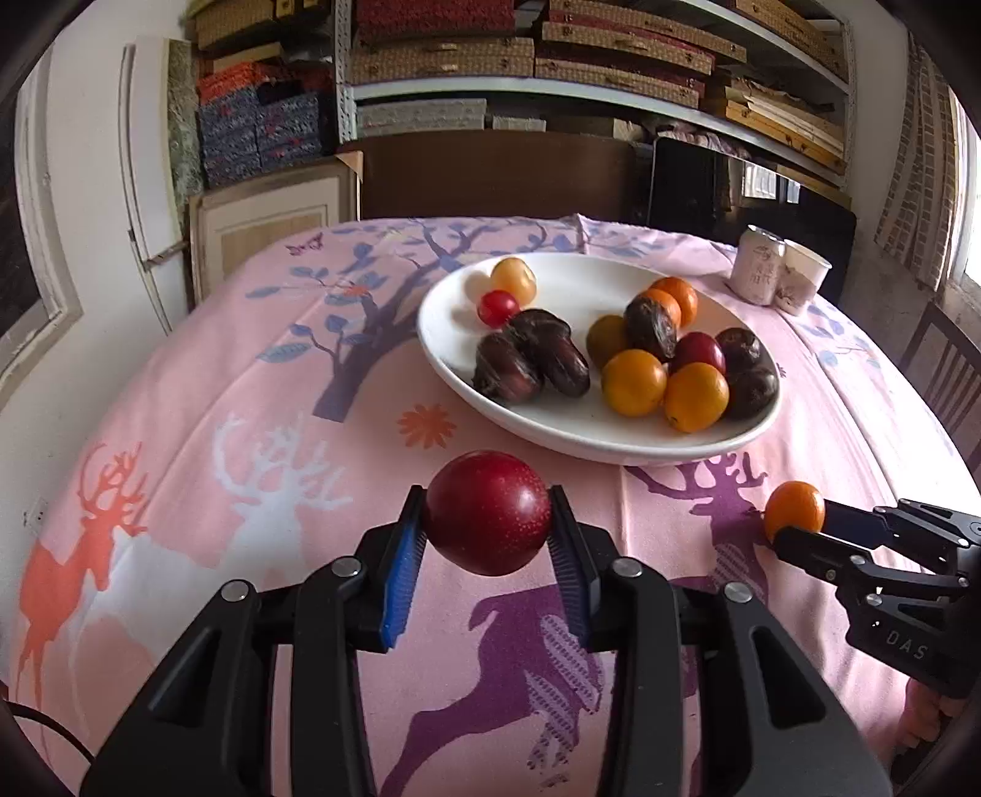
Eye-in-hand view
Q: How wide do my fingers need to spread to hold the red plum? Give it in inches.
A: 1.5
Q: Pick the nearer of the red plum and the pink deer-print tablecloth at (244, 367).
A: red plum
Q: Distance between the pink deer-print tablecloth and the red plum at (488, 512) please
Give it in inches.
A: 9.5
